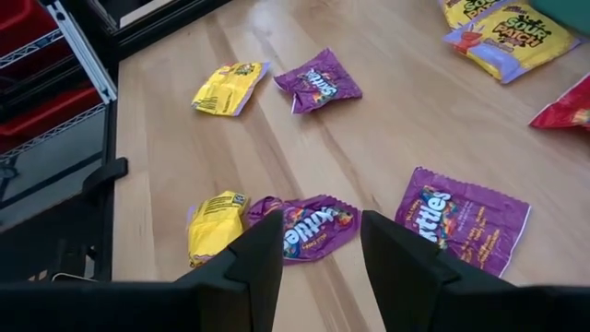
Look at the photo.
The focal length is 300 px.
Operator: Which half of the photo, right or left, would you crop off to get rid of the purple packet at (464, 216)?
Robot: Right.
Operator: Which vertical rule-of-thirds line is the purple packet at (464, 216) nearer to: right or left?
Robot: Right.
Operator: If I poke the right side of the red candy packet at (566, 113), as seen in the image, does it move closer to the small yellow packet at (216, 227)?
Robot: Yes.
